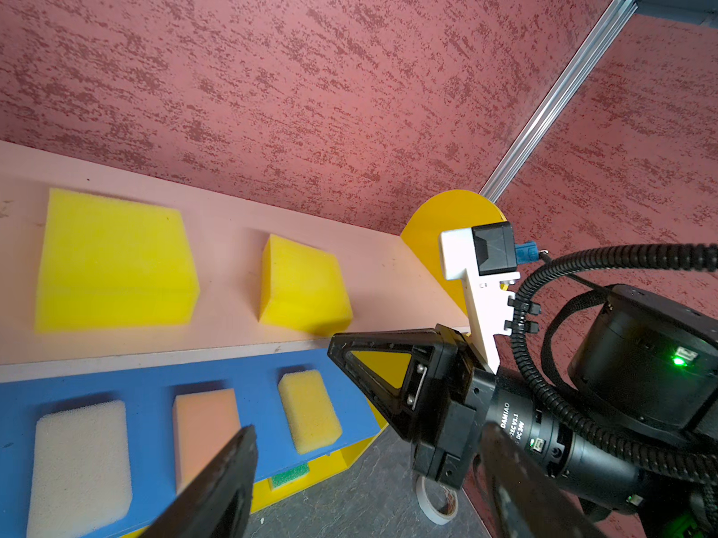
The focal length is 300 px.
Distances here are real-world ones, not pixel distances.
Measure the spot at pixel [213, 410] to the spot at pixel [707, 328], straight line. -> 47.1 cm
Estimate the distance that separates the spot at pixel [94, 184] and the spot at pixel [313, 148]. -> 27.6 cm
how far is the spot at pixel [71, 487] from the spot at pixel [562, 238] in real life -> 83.0 cm
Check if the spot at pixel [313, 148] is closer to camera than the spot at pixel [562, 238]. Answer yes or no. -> Yes
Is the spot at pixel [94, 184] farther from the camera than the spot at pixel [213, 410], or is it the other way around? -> The spot at pixel [213, 410]
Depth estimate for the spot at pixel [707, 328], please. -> 14.6 cm
